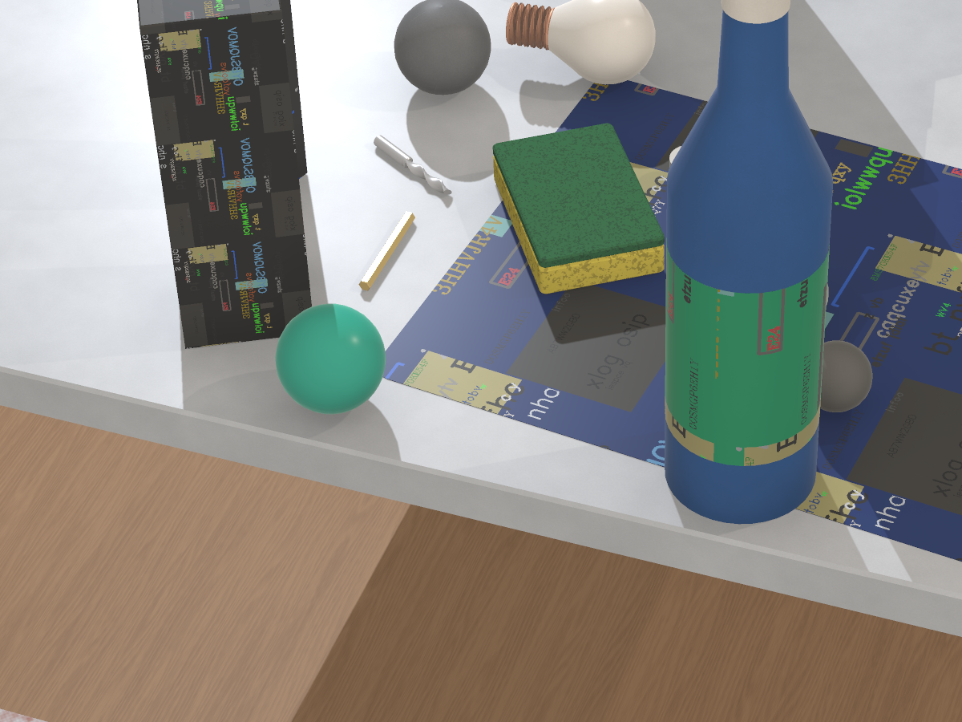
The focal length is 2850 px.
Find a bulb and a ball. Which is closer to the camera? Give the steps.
Bulb: pixel (588, 36), depth: about 164.1 cm
Ball: pixel (330, 358), depth: about 143.7 cm
Comparison: 143.7 < 164.1
Closer to the camera: ball
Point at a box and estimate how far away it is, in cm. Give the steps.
Location: (227, 165)
Edge pixels: (160, 174), (296, 159)
Size in pixels = sqrt((296 - 160)^2 + (174 - 159)^2) = 137 px
Physical size: about 6.9 cm
Depth = focal length * physical size / size in pixels = 2850 * 6.9 / 137 = 143.5 cm
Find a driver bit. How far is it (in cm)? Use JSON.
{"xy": [386, 251], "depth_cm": 156.2}
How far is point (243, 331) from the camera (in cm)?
151.5
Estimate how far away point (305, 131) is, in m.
1.655
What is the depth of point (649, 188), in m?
1.604
